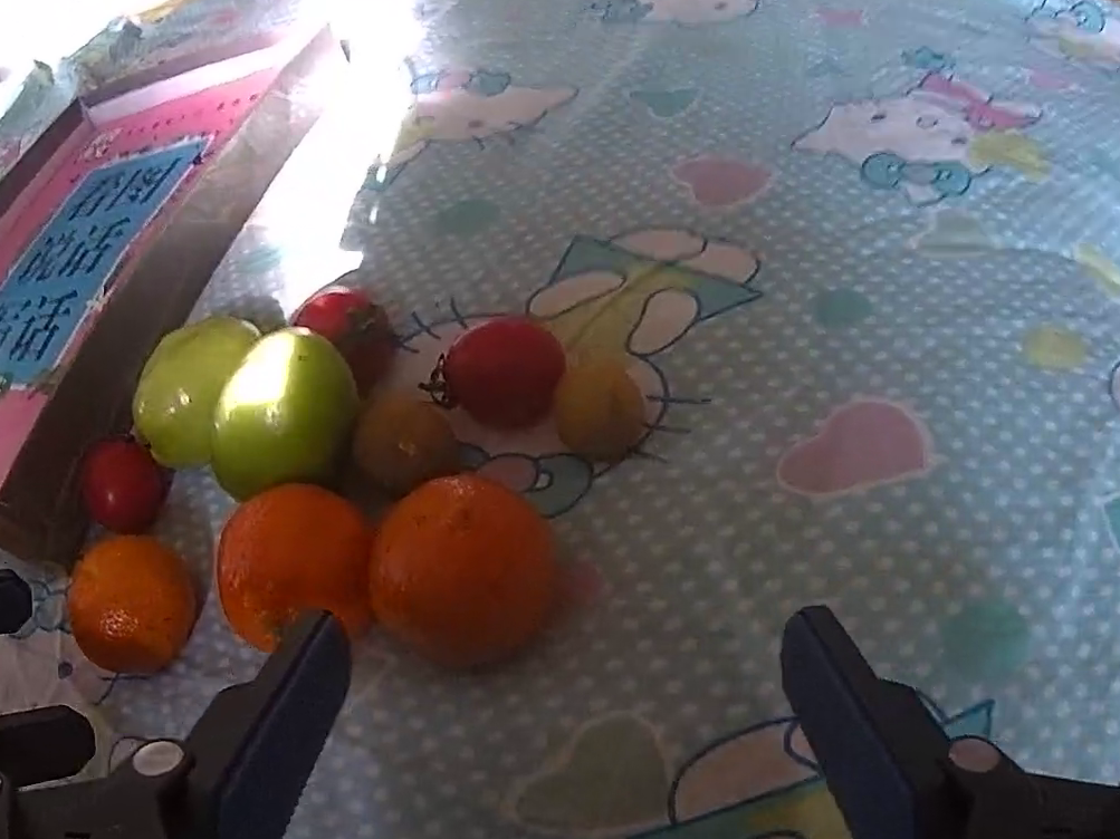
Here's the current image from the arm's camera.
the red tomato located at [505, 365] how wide 3.1 cm.
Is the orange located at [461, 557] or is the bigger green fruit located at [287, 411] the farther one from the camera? The bigger green fruit.
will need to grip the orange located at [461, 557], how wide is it 3.9 cm.
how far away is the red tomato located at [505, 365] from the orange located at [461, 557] 6.1 cm.
